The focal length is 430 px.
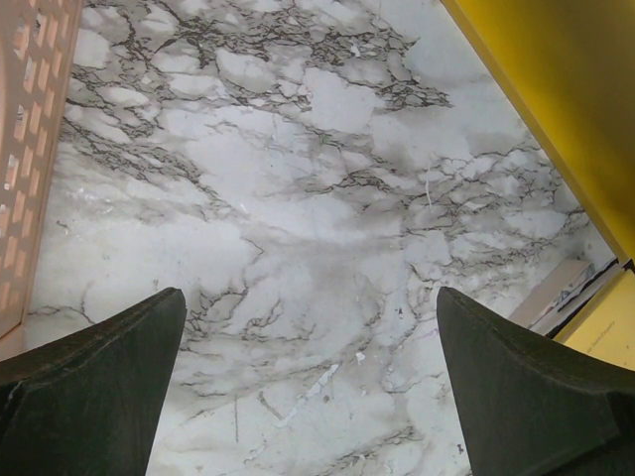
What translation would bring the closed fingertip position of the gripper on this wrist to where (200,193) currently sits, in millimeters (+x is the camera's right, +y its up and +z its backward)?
(-70, 48, -121)

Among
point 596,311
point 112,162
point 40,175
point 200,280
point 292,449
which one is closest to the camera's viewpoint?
point 40,175

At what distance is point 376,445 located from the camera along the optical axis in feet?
1.057

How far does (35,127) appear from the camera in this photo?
199mm

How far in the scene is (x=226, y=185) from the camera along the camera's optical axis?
10.87 inches

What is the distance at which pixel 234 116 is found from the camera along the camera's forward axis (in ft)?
0.909

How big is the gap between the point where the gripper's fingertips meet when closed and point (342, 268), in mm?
160

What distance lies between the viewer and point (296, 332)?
296 mm

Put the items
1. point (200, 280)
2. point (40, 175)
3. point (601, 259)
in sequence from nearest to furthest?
point (40, 175) < point (200, 280) < point (601, 259)

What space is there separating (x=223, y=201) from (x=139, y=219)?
5.1cm

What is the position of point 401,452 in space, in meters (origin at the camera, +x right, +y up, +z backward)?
(0.066, -0.168, -0.331)

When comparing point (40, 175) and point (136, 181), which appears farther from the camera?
point (136, 181)

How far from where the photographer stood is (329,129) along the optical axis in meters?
0.302

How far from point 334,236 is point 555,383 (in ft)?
0.777

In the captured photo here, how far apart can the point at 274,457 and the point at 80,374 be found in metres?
0.239

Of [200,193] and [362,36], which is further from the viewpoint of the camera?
[362,36]

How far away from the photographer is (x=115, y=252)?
25.2 centimetres

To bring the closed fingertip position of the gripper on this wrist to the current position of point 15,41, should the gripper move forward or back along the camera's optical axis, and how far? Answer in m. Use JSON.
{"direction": "forward", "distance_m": 0.019}

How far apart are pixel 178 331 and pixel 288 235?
15.3 cm

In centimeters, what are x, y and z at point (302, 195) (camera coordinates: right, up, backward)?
(-1.0, 2.9, -29.5)

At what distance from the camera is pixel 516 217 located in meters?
0.371

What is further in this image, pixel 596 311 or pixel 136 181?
pixel 596 311

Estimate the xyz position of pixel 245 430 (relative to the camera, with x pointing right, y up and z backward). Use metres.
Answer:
(-0.048, -0.128, -0.284)

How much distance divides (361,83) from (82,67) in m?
0.178

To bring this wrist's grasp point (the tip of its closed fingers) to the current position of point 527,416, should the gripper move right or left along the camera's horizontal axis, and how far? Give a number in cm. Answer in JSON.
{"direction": "right", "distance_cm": 4.4}

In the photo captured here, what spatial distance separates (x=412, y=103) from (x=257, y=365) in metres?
0.223

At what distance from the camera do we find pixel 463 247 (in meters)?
0.349
